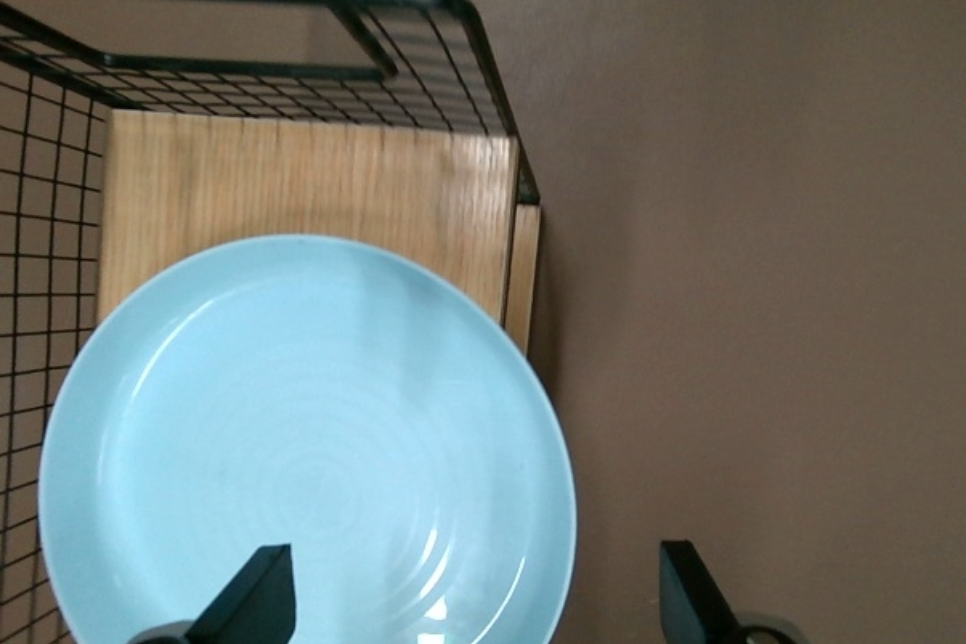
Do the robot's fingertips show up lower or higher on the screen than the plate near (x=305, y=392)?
In the shot, the robot's fingertips appear lower than the plate near (x=305, y=392).

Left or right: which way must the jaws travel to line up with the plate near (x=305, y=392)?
Left for the plate near (x=305, y=392).

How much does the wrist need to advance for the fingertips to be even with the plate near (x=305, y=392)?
Close to 1.8 inches.

